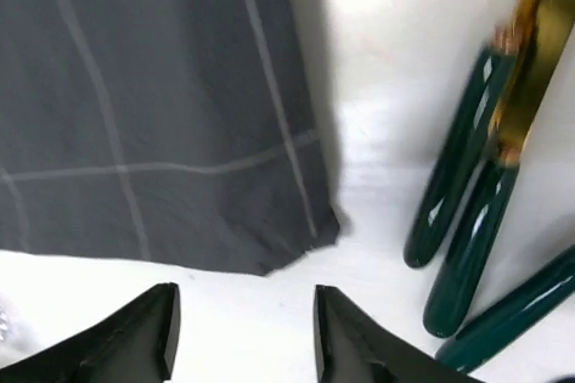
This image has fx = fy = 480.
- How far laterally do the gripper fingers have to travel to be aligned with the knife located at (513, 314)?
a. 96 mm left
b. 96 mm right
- b. 96 mm right
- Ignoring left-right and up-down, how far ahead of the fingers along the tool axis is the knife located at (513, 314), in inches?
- 0.3 in
